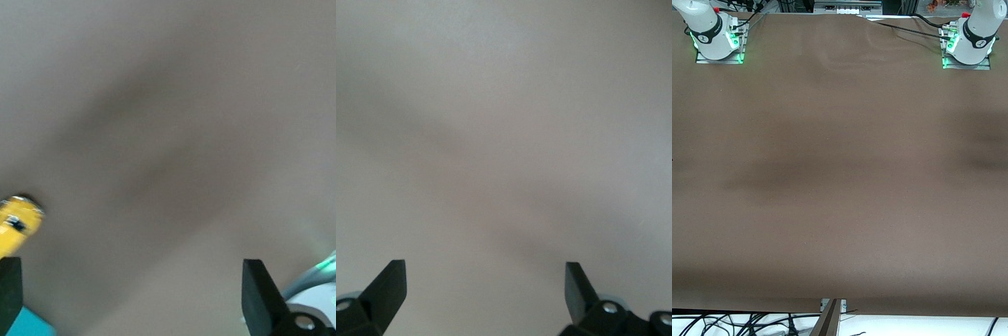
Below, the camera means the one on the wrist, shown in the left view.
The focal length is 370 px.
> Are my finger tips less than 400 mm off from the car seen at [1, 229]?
yes
